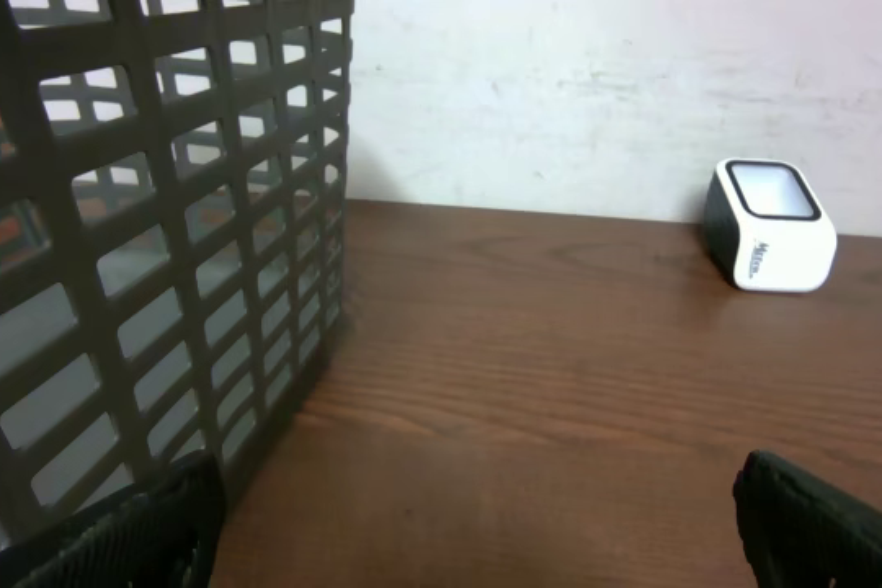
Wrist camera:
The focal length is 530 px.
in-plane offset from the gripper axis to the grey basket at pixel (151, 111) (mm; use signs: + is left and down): 92, -53
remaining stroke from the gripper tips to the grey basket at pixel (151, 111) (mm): 86
